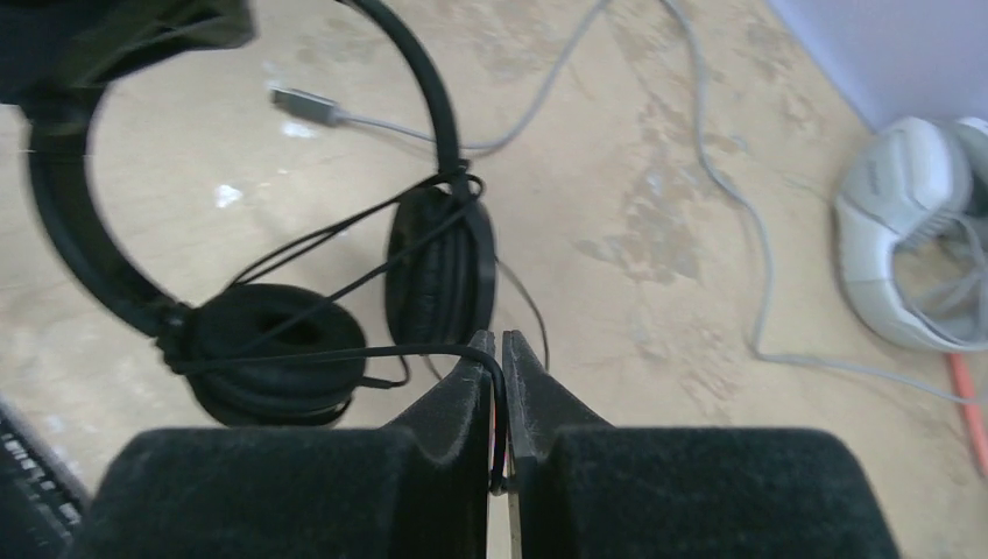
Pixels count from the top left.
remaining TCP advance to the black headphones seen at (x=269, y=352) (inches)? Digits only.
1.0
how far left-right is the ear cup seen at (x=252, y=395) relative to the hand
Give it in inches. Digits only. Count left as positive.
3.7
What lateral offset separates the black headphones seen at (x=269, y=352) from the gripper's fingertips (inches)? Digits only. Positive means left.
3.6
